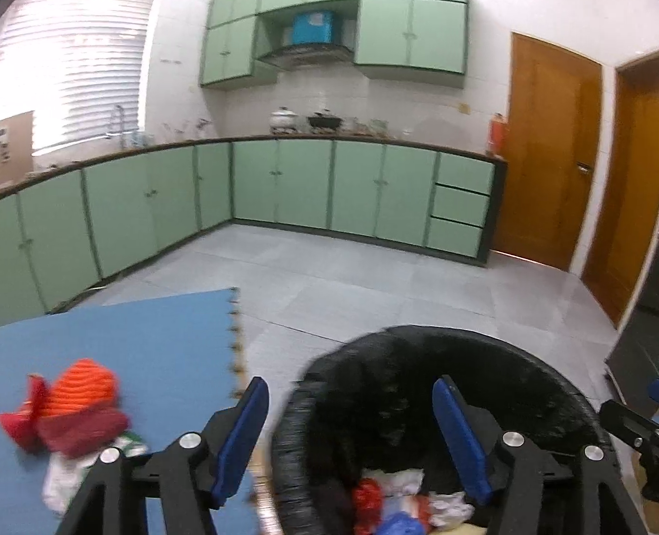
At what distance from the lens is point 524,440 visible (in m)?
0.060

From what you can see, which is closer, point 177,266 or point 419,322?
point 419,322

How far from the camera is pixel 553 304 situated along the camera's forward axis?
1481 millimetres

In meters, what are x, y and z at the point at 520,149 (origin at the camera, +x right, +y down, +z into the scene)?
(1.474, -0.985, 1.890)

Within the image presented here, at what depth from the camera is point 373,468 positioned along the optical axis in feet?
1.163

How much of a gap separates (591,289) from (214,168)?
10.307 feet

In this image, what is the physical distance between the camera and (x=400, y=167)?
1865 mm

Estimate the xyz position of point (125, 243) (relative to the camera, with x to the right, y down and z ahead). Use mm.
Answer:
(-1267, -185, 1547)

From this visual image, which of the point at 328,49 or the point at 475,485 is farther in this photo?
the point at 328,49

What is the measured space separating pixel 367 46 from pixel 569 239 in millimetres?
2214

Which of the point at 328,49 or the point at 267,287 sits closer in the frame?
the point at 267,287

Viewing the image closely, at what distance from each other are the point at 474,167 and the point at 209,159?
1.894 m

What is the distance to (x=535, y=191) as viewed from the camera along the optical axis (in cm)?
195.1

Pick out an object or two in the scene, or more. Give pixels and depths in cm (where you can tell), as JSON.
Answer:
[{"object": "white wrapper", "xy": [62, 477]}, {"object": "red wrapper", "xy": [368, 498], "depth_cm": 31.2}, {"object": "blue foam mat", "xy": [131, 336], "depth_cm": 33.1}, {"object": "black liner", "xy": [399, 360], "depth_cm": 31.8}]

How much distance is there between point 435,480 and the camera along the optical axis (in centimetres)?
35.3

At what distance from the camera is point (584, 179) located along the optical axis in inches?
67.71

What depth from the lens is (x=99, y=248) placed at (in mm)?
1377

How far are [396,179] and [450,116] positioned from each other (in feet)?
2.674
